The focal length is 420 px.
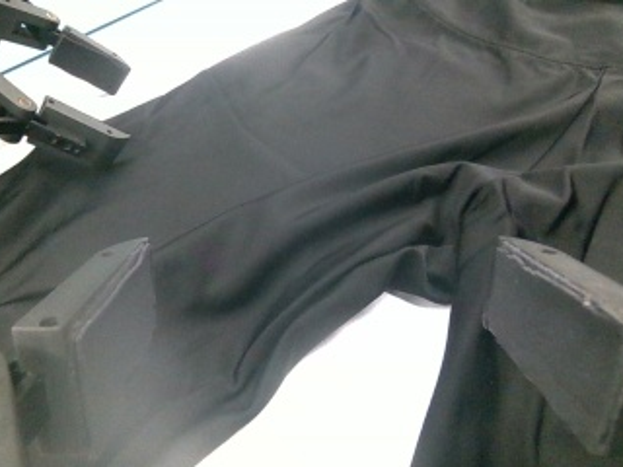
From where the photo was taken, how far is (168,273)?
0.557ft

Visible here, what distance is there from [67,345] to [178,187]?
0.496 feet

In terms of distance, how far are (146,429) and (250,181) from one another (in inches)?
4.47

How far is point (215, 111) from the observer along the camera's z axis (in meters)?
0.236

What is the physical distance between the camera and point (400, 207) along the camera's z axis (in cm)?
16.7

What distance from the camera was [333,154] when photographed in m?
0.209

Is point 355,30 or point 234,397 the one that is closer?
point 234,397

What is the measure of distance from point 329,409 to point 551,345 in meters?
0.076

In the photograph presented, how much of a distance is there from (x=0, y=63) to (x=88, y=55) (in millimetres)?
101

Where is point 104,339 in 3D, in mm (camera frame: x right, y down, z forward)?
(-34, 18, 68)

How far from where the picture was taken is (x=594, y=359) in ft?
0.230

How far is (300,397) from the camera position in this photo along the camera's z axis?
5.44 inches

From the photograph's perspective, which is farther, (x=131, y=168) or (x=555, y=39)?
(x=555, y=39)

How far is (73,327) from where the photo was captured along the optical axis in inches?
2.37

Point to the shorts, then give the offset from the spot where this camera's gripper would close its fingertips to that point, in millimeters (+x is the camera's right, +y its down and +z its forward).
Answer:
[337,125], offset (13, -63, 110)

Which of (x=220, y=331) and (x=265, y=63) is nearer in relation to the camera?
(x=220, y=331)

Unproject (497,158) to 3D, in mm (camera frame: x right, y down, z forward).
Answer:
(82, -33, 194)

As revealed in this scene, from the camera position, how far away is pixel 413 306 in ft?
0.513
